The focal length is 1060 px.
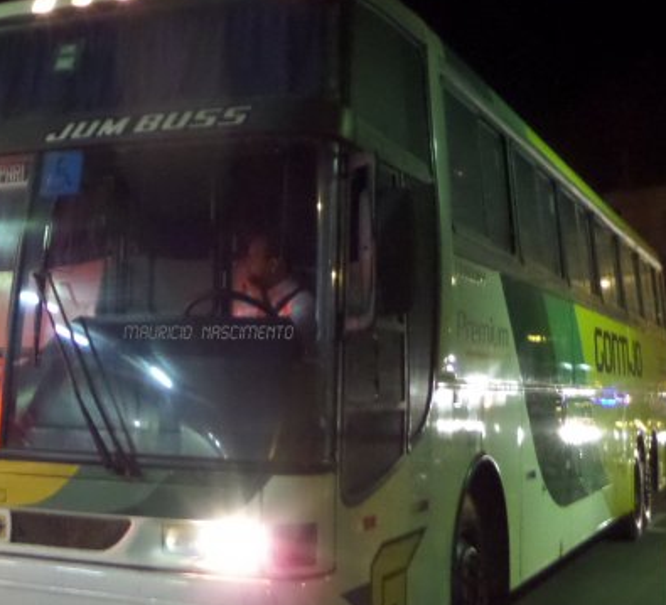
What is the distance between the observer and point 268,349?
4387 mm

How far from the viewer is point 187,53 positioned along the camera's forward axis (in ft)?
16.3

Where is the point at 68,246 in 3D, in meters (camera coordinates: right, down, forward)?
(-1.23, -0.26, 4.82)

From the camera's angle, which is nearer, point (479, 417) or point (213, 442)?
point (213, 442)

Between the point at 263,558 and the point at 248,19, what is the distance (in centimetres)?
246

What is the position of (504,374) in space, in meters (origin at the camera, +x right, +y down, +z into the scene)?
(1.10, 0.47, 6.93)

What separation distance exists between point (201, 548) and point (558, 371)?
15.8ft

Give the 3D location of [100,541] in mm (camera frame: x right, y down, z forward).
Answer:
(-986, 1016, 4423)

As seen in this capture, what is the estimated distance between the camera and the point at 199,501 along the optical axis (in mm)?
4278

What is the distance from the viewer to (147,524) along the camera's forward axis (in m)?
4.33

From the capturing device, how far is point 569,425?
28.8 ft

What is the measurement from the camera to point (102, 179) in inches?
189

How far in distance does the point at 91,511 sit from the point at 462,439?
2357 mm

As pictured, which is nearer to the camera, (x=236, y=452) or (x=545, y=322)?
(x=236, y=452)

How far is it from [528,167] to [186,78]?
12.7 feet

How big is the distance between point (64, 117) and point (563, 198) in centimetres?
533

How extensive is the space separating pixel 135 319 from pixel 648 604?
5797 millimetres

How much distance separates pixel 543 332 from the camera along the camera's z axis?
26.4 ft

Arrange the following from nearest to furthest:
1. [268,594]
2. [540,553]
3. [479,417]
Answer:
[268,594], [479,417], [540,553]

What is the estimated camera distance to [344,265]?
14.7ft

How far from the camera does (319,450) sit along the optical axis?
430cm

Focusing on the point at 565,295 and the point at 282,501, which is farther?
the point at 565,295

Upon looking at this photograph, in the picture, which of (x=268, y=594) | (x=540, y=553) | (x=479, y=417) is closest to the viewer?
(x=268, y=594)
